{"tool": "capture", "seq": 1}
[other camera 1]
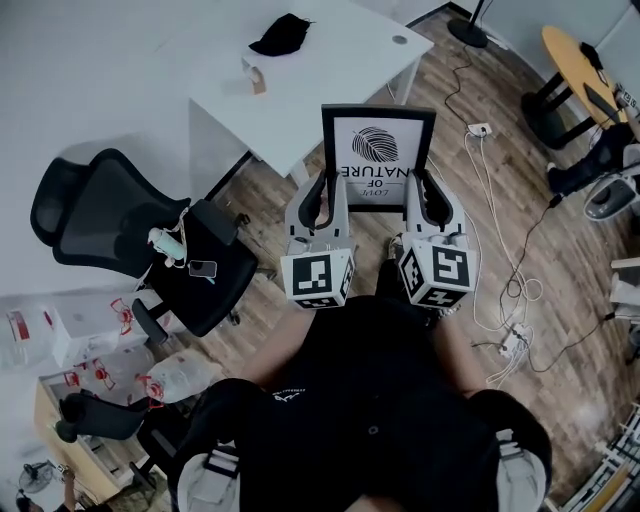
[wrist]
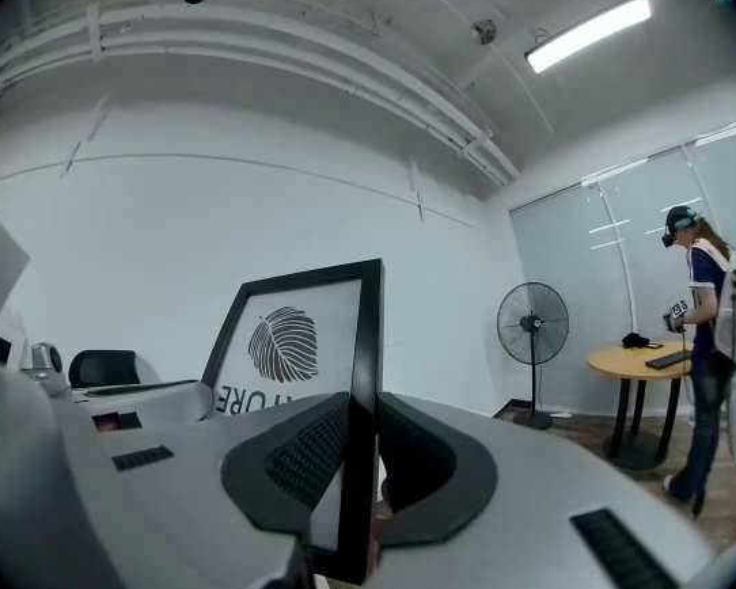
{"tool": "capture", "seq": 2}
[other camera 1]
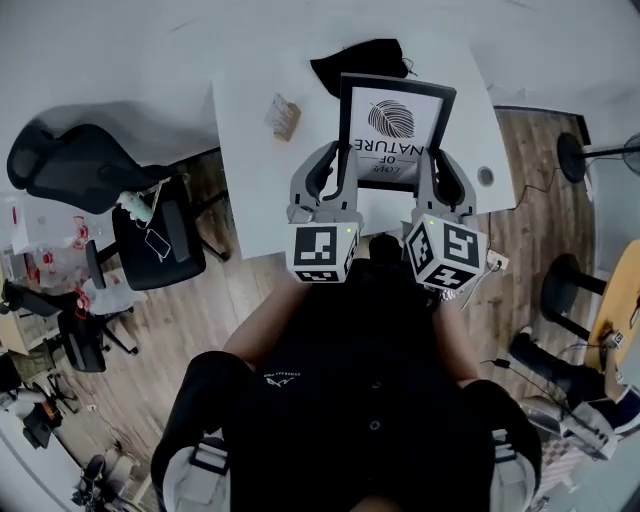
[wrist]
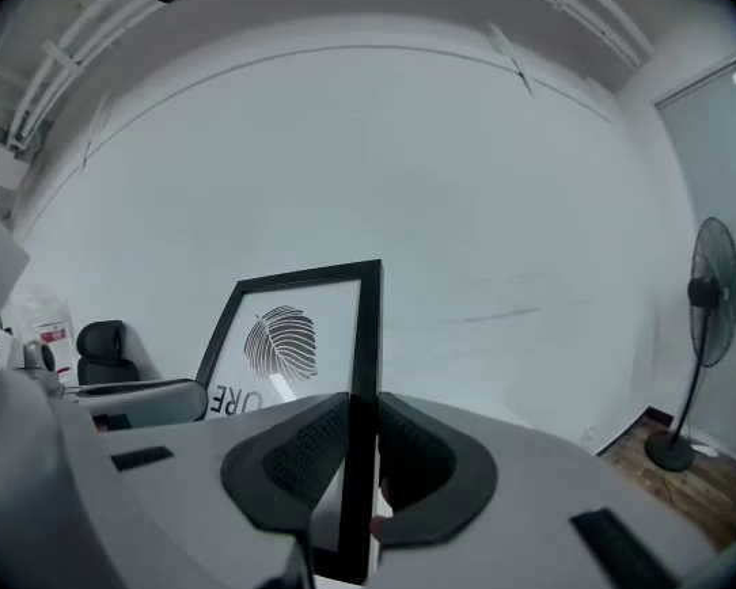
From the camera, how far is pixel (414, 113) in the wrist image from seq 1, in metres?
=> 1.24 meters from the camera.
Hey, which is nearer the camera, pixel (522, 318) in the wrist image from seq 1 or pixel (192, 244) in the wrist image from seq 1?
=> That's pixel (192, 244) in the wrist image from seq 1.
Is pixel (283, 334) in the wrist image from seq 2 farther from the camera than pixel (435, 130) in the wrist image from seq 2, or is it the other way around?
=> Pixel (435, 130) in the wrist image from seq 2 is further.
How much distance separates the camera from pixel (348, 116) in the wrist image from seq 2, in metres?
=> 0.52 meters, roughly.
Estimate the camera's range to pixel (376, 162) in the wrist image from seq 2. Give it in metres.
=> It's roughly 0.54 meters from the lens.
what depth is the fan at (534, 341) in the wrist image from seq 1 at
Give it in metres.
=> It's about 1.66 meters away.
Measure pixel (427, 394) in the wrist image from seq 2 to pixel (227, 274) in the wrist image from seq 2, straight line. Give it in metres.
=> Roughly 0.70 meters in a straight line.
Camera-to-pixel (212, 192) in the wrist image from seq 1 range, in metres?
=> Its depth is about 0.83 meters.
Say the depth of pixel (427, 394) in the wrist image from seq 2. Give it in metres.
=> Looks like 0.57 meters.
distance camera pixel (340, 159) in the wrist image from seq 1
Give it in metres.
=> Roughly 1.28 meters from the viewpoint.
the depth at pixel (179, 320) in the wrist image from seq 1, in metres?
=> Pixel (179, 320) in the wrist image from seq 1 sits about 0.71 meters away.
